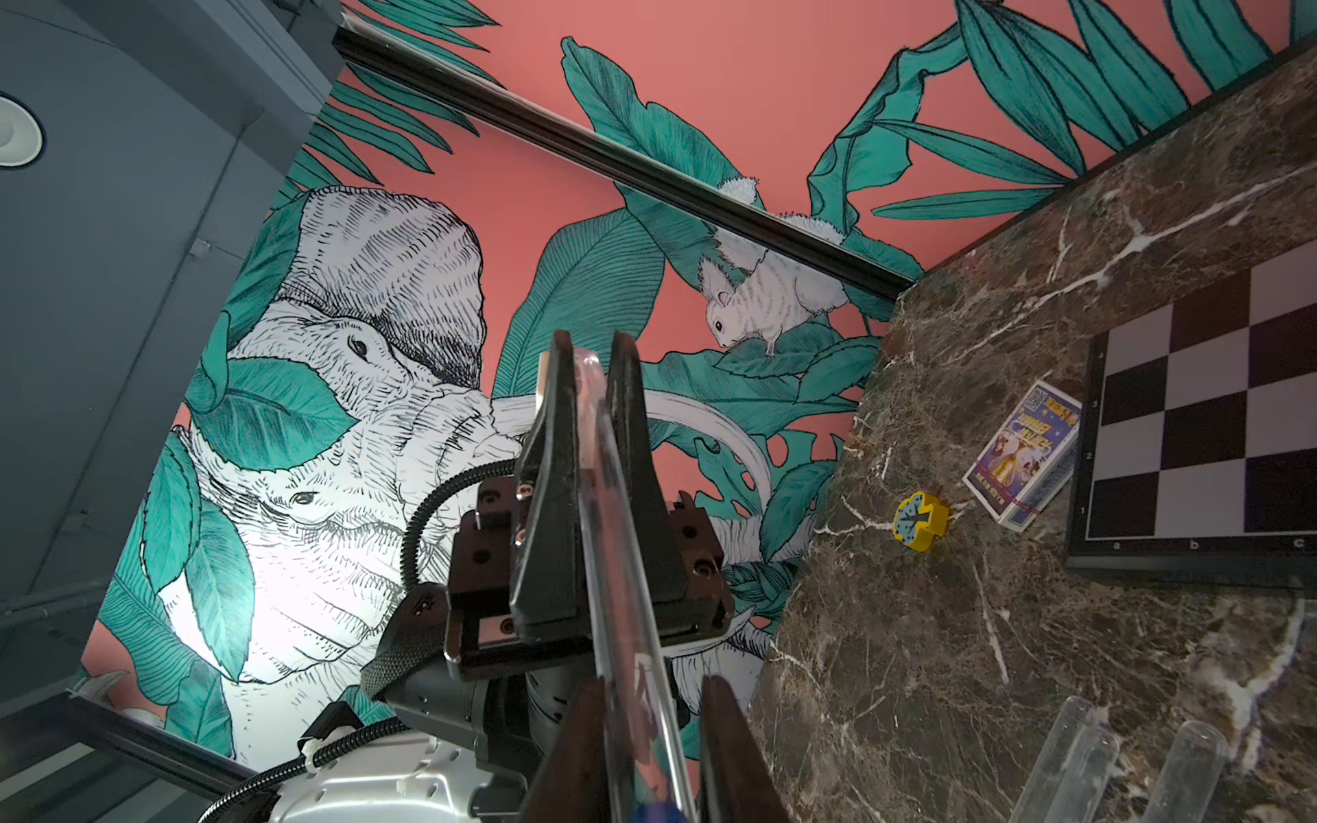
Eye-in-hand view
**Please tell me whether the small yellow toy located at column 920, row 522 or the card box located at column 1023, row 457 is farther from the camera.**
the small yellow toy

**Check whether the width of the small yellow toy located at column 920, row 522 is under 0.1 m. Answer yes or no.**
yes

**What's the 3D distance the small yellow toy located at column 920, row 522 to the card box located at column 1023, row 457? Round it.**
about 0.11 m

